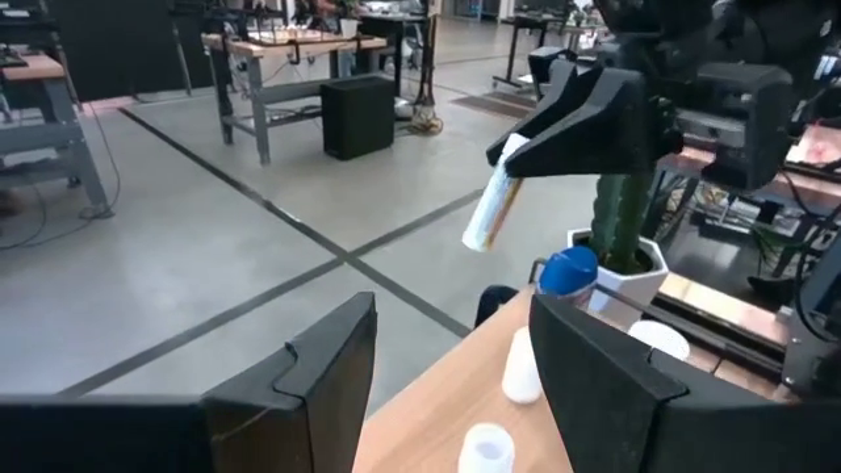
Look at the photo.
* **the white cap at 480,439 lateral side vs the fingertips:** right
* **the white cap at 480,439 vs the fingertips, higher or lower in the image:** lower
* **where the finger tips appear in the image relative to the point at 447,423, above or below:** above
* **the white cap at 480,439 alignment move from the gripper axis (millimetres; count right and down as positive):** 26, 154
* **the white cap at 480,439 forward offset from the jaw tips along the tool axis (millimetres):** 112
